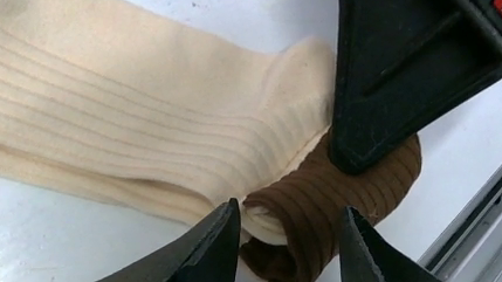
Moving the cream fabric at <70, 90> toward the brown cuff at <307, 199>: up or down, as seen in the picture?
down

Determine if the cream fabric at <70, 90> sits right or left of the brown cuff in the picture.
left

